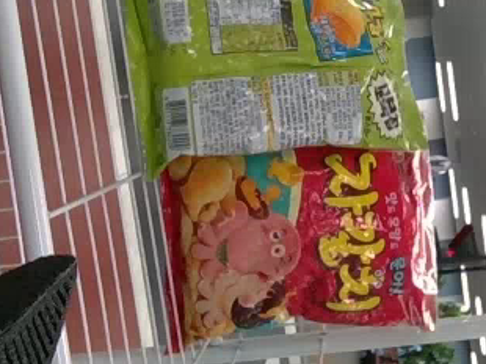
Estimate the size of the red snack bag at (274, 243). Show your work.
Real size ≈ 21.1 cm
Edges: (173, 249), (431, 234)
Apparent size = √((431 − 173)² + (249 − 234)²) = 258 px
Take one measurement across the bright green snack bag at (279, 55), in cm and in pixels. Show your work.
Real size ≈ 22.0 cm
Edges: (132, 70), (403, 43)
Apparent size = √((403 − 132)² + (70 − 43)²) = 272 px
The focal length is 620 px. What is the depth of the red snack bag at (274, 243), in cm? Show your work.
Depth = focal length × real size / apparent size = 620 × 21.1 / 258 = 50.7 cm
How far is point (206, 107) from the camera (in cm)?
44.0
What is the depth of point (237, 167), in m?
0.47
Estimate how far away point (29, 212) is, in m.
0.30
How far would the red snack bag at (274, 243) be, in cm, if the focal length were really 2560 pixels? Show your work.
Depth = focal length × real size / apparent size = 2560 × 21.1 / 258 = 209.4 cm
